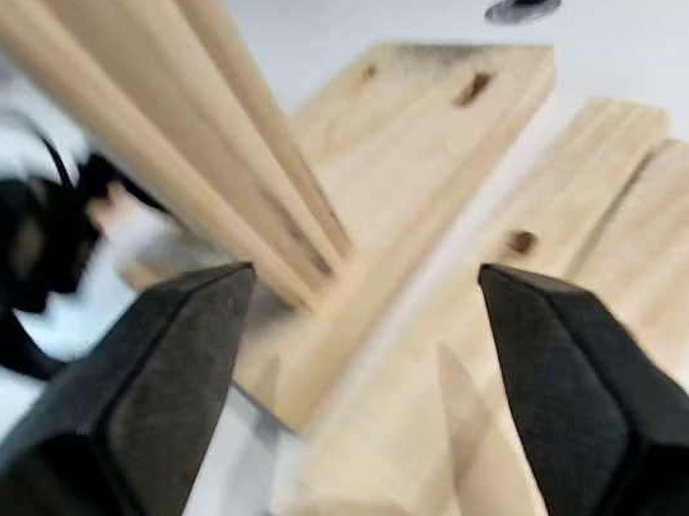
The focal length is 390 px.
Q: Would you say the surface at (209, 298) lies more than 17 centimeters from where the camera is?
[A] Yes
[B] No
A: B
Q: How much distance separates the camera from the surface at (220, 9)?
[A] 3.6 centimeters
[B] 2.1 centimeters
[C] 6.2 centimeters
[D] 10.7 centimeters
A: D
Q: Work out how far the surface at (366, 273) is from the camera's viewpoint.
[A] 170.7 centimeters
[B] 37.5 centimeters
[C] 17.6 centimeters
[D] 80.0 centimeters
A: C
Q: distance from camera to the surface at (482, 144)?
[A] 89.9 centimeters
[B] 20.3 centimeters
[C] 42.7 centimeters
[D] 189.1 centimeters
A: B
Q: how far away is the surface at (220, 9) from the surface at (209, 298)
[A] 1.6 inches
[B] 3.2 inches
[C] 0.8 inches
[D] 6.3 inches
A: B
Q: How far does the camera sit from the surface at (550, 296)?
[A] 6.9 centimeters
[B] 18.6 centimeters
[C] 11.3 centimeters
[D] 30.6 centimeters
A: A
